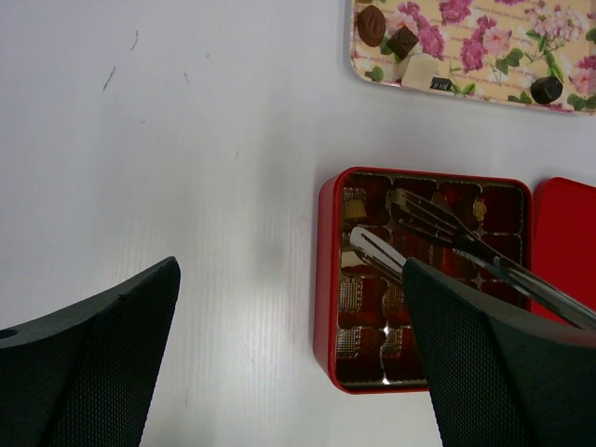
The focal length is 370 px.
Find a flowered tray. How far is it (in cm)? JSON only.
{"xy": [494, 46], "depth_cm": 38.0}
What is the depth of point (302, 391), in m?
0.335
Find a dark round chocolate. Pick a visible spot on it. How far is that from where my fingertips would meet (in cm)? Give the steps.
Where the fingertips would meet: at (290, 270), depth ≈ 14.9 cm
Dark round chocolate: at (371, 25), depth ≈ 34.7 cm
Ahead = object depth - fingertip depth = 34.7 - 14.9 = 19.8 cm
Right of the fingertips ≈ 7.2 cm
Down from the fingertips ≈ -21.0 cm
Distance = √(ahead² + right² + down²) = √(19.8² + 7.2² + (-21.0)²) = 29.7 cm
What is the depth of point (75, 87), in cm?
30.5
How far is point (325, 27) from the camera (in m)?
0.349
